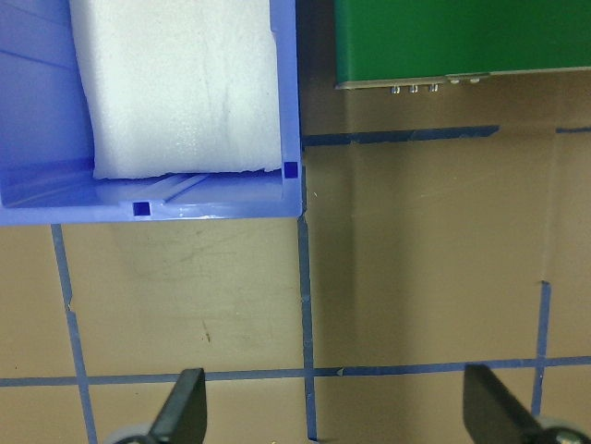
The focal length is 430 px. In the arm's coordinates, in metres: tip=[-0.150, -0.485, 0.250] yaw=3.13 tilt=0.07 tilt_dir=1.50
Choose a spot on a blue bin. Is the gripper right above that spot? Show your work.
Blue bin: at (48, 185)
Where the gripper would land: (313, 234)
Gap right in the picture: about -0.198 m
Gap up in the picture: about 0.061 m
Picture right, in the arm's axes = (cos(yaw), sin(yaw)) = (cos(3.13), sin(3.13)) = (-1.000, 0.012)
Picture up, in the arm's axes = (-sin(yaw), cos(yaw)) = (-0.012, -1.000)
Move = gap right * picture right + gap up * picture up = -0.198 * (-1.000, 0.012) + 0.061 * (-0.012, -1.000) = (0.197, -0.063) m
Goal = tip + move = (-0.150, -0.485) + (0.197, -0.063) = (0.047, -0.548) m
Length of the move = sqrt(0.197^2 + (-0.063)^2) = 0.207 m
Lined up (within 0.02 m)? 0.207 >= 0.02, so no
